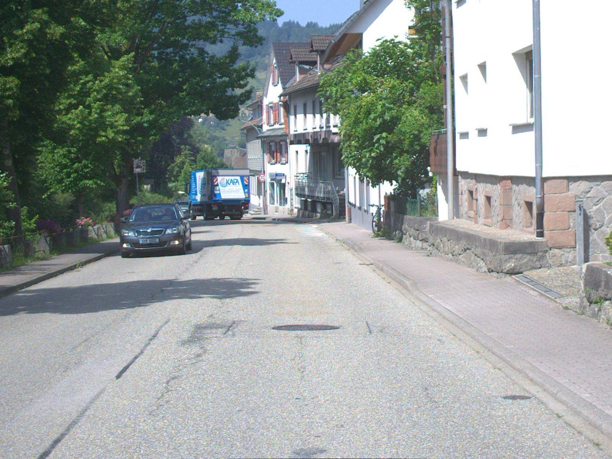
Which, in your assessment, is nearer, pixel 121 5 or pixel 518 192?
pixel 518 192

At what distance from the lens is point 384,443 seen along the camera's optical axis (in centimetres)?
831

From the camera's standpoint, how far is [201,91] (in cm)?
6590

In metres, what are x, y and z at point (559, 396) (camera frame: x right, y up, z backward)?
(2.03, -1.32, -10.44)

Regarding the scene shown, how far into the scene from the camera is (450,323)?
54.3 feet

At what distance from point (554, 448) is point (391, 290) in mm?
14013

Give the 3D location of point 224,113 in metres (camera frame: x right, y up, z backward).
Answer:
(-4.31, 6.09, -69.22)

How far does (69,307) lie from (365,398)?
10.2 meters

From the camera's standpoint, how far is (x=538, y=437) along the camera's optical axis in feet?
28.1

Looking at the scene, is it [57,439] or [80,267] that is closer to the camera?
[57,439]

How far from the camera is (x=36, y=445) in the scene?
8.30 m

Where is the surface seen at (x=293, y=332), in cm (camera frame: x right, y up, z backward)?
(-14, -119, -1531)

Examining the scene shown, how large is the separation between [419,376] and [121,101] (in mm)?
41421

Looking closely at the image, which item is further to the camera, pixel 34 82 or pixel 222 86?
pixel 222 86

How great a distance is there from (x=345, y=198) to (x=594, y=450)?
62893mm

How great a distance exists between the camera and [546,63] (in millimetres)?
21523

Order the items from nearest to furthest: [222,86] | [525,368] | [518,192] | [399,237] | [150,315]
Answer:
[525,368]
[150,315]
[518,192]
[399,237]
[222,86]

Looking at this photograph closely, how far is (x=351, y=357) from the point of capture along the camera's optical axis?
42.5ft

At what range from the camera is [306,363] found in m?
12.4

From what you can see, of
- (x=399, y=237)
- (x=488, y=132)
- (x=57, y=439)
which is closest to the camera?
(x=57, y=439)

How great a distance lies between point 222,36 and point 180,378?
5472 cm

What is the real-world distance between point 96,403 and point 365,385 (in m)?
2.26

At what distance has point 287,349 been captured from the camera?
1357 cm
